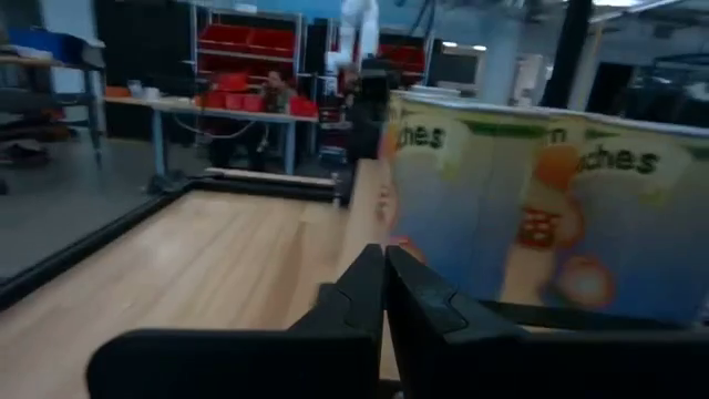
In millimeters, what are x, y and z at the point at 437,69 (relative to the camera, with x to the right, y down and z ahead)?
(948, -1587, 4239)

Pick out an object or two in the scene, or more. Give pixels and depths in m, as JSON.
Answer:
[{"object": "labelled can", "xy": [532, 223], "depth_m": 0.256}]

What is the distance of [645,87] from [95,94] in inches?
254.25

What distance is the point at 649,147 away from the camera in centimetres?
14.4

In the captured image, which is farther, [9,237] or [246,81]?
[246,81]

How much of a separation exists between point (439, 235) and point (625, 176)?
3.32 inches

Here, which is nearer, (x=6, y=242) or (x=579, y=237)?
(x=579, y=237)

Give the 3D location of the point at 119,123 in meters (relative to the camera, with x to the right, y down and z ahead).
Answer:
(-2.962, -0.990, 4.422)

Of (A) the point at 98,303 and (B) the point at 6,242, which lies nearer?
(A) the point at 98,303

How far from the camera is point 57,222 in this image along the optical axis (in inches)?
101.28

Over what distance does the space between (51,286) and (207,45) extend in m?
4.08

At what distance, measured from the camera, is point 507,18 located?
177.93 inches

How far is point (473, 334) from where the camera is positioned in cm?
5.8

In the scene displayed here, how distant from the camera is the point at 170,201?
683 mm

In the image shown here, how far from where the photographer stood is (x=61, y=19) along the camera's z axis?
4028mm

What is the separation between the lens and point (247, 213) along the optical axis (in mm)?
675

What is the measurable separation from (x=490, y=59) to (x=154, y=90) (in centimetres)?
386.2

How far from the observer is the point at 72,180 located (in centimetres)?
341.2
